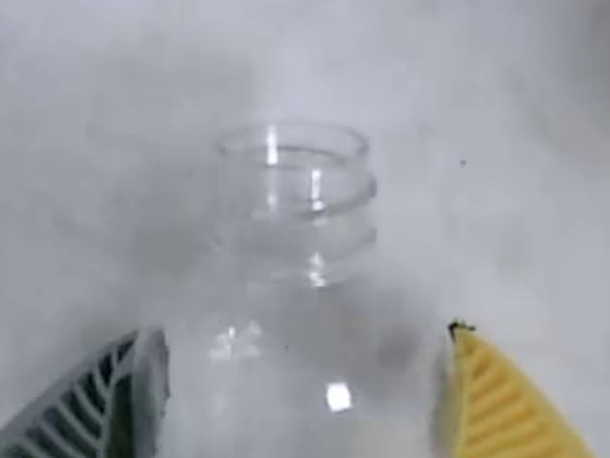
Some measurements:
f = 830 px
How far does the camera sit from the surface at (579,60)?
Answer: about 4.6 inches
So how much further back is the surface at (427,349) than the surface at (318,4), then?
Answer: about 0.8 inches
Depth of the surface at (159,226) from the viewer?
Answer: about 4.8 inches
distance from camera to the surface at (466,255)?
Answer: about 5.0 inches
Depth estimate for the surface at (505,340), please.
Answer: about 5.2 inches
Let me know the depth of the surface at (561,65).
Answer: about 4.6 inches
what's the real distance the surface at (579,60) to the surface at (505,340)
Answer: about 1.7 inches
